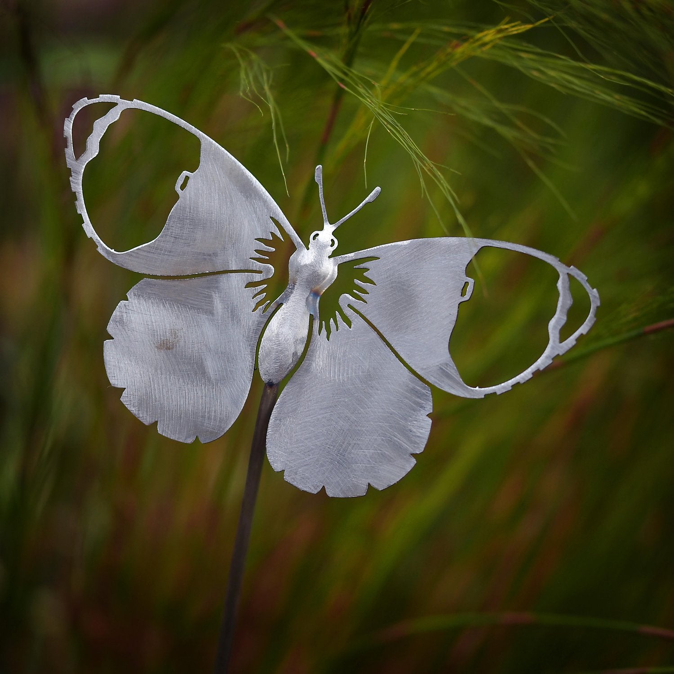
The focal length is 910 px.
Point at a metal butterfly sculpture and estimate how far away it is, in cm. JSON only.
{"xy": [226, 326], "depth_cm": 32.0}
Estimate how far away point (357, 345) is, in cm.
31.6
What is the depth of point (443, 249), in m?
0.312
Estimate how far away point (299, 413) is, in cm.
31.5
